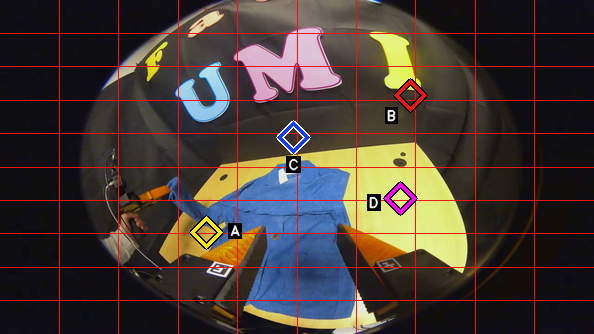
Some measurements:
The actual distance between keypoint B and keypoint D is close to 0.440 m.
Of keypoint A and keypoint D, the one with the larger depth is keypoint A.
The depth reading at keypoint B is 0.371 m.
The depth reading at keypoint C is 0.641 m.
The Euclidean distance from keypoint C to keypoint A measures 0.566 m.
